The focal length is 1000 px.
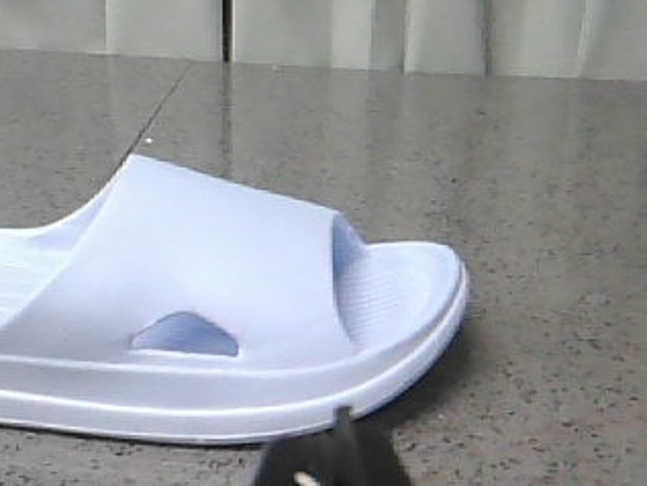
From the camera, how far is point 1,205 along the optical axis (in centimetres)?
45.8

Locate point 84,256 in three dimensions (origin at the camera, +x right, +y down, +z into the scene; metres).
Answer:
(-0.069, 0.004, 0.290)

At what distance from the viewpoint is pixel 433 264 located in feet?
1.12

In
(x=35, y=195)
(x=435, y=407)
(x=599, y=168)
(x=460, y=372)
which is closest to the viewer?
(x=435, y=407)

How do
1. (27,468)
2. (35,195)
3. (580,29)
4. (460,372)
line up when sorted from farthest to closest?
(580,29) > (35,195) > (460,372) > (27,468)

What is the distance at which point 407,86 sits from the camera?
2.264 ft

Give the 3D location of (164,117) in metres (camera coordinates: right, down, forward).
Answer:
(-0.095, -0.075, 0.599)

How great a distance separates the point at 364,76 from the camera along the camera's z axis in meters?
0.71

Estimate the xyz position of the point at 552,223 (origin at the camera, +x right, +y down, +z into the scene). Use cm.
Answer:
(10.6, -0.9, 46.8)

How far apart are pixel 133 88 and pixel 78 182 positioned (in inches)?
7.01

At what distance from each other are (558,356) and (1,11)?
54.9 centimetres

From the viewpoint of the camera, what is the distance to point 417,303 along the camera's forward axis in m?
0.33

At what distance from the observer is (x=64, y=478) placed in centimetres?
27.6

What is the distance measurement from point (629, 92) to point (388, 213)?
11.92 inches

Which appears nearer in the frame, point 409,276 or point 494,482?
point 494,482

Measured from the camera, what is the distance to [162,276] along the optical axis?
0.962ft

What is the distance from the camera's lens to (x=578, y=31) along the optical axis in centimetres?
71.4

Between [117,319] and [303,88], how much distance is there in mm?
409

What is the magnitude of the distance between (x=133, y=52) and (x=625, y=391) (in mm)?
522

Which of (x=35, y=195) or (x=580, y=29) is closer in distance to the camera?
(x=35, y=195)

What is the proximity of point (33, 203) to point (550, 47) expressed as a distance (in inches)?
16.25

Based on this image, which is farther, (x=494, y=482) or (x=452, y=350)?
(x=452, y=350)

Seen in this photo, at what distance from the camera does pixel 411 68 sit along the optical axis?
2.392 ft
